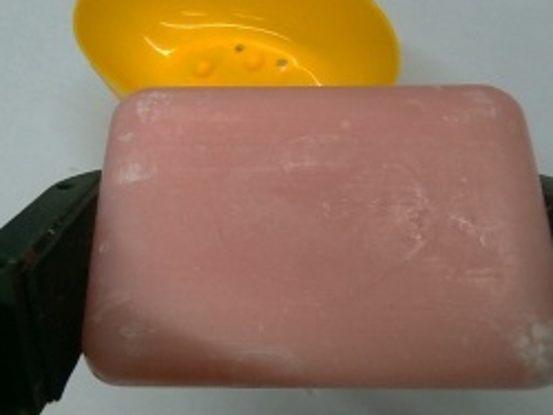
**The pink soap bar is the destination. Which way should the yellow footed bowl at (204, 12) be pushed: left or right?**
Right

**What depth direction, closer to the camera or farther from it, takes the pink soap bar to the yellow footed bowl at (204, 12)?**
Farther

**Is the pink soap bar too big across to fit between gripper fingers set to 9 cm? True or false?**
False

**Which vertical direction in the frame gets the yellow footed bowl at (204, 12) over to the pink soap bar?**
Down

